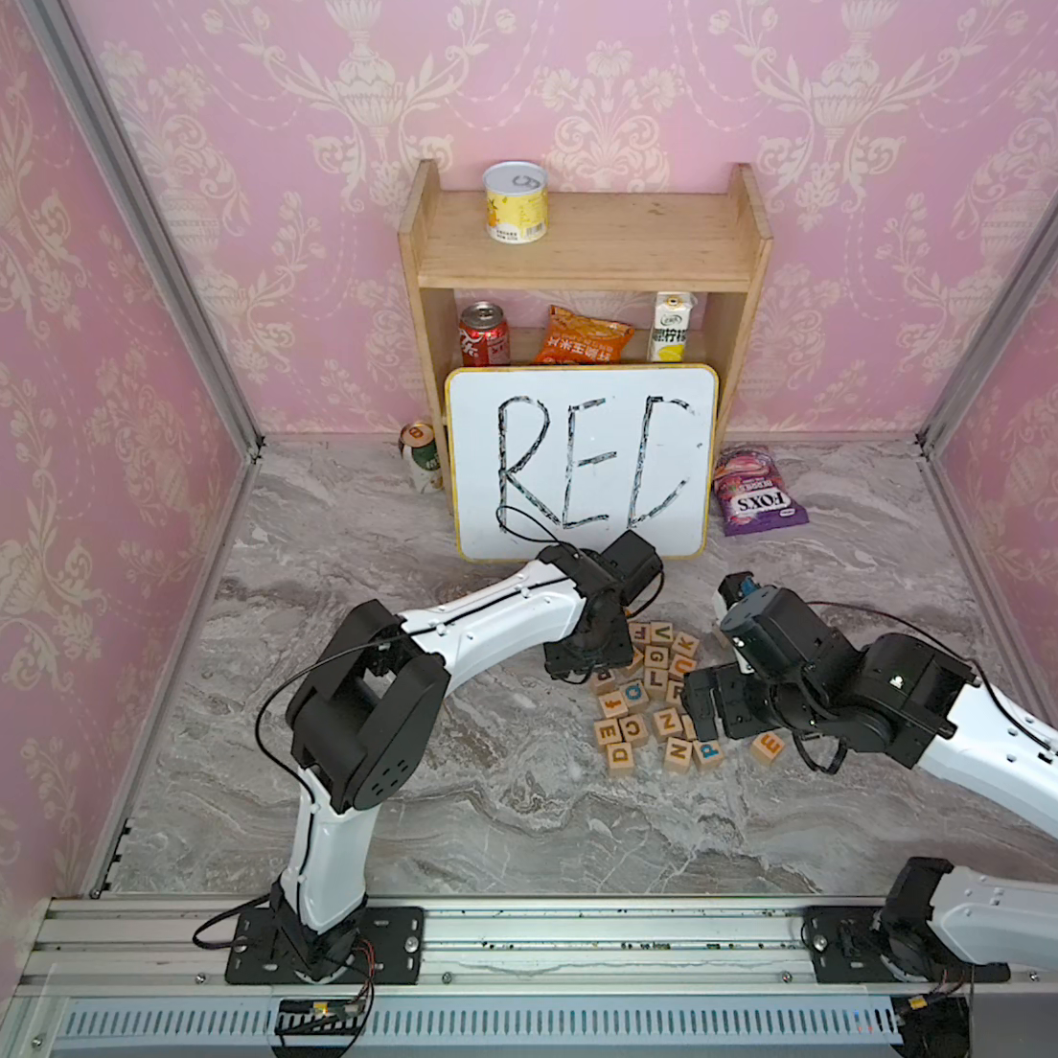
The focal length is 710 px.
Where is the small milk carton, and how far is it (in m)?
(673, 312), 0.896 m
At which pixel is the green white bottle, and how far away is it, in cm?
(419, 444), 107.4 cm
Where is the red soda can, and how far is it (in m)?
(483, 327), 0.913 m
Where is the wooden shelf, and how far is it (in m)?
(717, 245), 0.842 m
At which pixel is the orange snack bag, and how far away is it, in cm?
(568, 337), 99.5 cm
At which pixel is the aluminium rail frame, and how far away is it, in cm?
(688, 980), 74.0 cm
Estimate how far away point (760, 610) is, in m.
0.566
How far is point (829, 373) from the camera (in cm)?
116.5
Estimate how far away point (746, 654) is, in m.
0.578
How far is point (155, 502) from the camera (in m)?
0.993
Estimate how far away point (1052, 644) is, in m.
0.979
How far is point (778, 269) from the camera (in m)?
1.018
